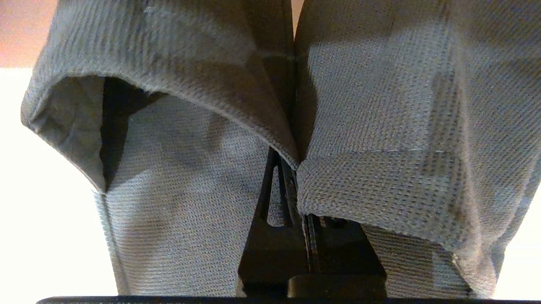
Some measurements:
1. distance from camera to point (28, 14) (centimeters)?
29.4
2. Looking at this photo, is point (85, 288) farther from the camera than point (517, 260)? True or false?
true
3. Which sits closer to the camera, point (92, 273) or point (33, 42), in this frame?
point (33, 42)
